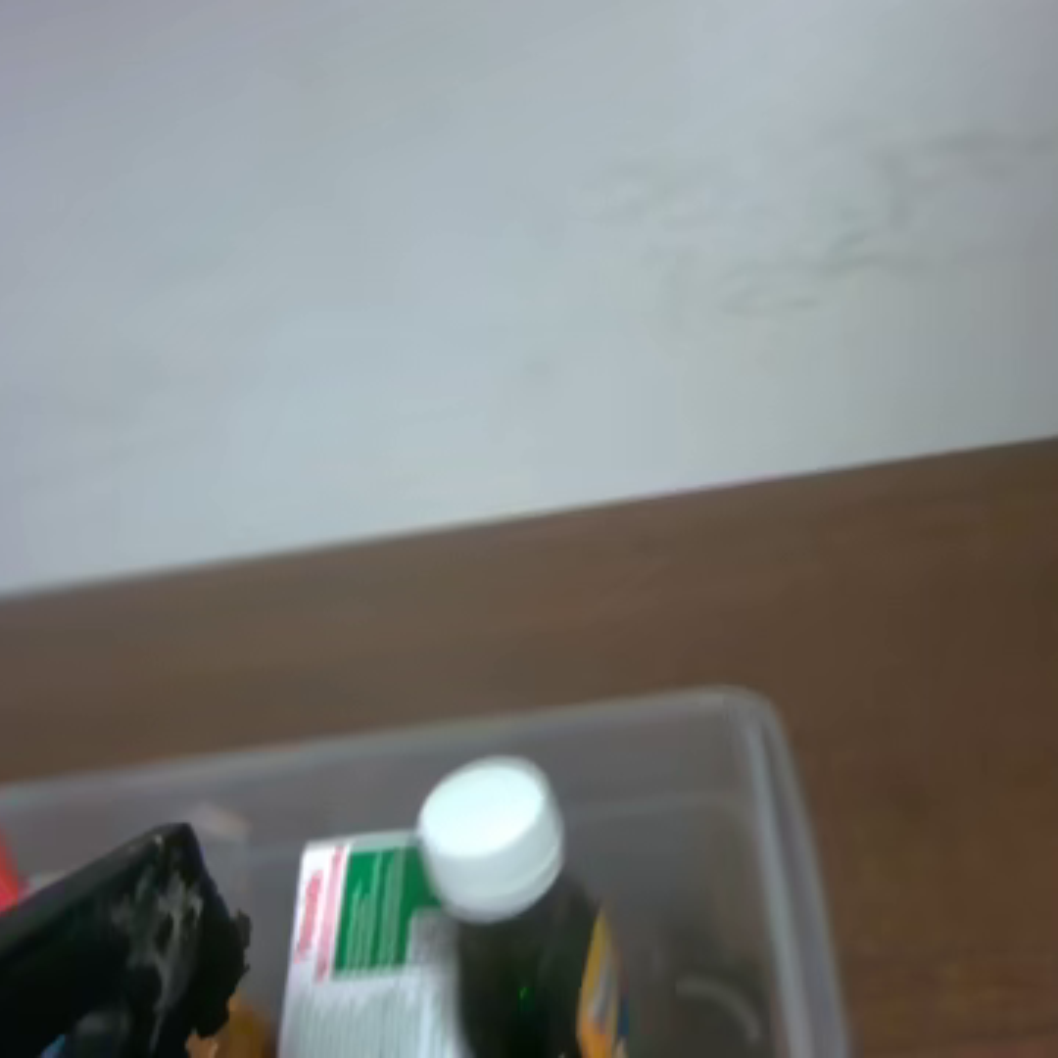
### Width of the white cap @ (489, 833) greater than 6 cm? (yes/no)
no

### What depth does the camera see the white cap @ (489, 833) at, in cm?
about 21.0 cm

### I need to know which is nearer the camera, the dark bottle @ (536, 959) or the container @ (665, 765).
the dark bottle

